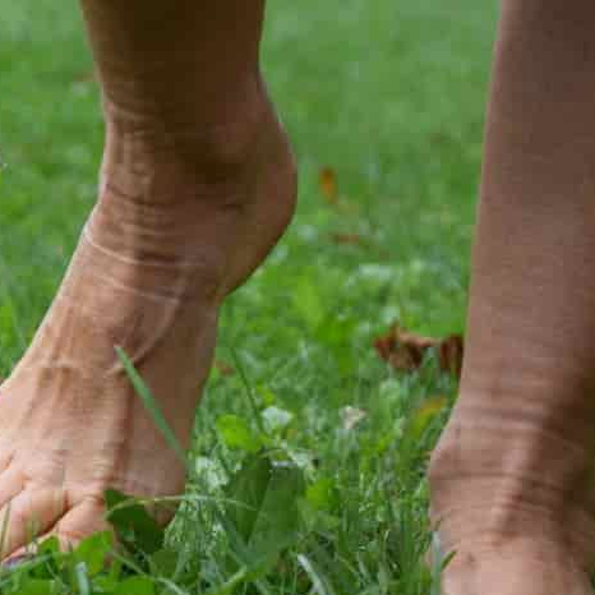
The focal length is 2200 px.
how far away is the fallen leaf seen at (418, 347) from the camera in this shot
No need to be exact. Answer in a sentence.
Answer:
It's about 1114 mm away.
